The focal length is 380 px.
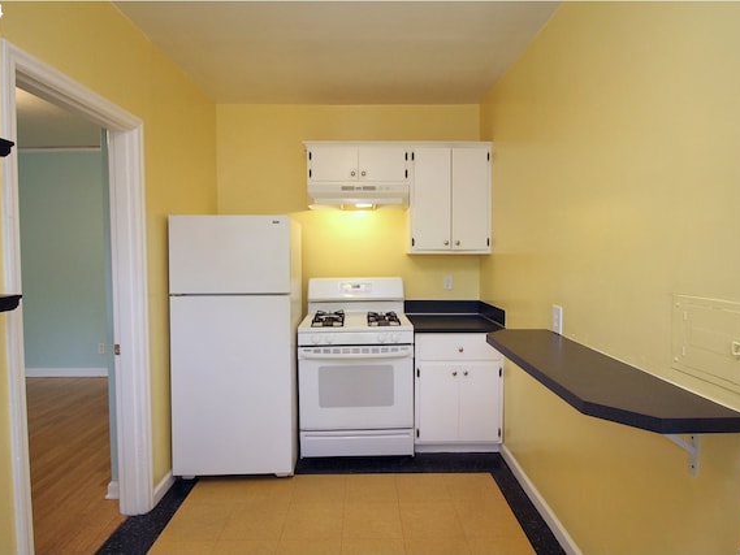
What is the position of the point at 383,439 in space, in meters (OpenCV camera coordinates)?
(0.09, 1.12, 2.60)

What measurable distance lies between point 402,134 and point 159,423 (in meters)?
2.74

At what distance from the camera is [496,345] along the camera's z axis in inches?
65.6

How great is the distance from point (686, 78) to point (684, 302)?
66 cm

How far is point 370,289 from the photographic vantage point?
122 inches

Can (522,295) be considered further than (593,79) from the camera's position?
Yes

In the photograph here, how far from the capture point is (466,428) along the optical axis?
2677 mm

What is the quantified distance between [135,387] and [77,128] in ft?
9.67

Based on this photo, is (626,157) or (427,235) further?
(427,235)

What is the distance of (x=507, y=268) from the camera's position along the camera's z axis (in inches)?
103

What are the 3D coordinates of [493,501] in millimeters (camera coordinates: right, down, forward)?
(718, 1303, 2223)

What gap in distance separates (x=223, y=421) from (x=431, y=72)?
2656mm

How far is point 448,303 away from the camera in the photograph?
3.27 meters

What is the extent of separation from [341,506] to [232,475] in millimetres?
762

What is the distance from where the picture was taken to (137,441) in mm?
2051

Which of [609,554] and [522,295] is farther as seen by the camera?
[522,295]

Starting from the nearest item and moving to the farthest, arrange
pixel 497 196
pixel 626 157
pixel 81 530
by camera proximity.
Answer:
pixel 626 157, pixel 81 530, pixel 497 196

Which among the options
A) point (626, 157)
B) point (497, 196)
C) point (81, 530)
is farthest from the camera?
point (497, 196)

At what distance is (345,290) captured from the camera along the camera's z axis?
308 cm

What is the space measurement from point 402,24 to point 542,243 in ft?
4.52

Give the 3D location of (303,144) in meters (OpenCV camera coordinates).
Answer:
(-0.54, -1.08, 3.08)

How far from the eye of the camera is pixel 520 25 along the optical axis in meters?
2.01

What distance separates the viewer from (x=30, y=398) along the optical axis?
12.1 feet
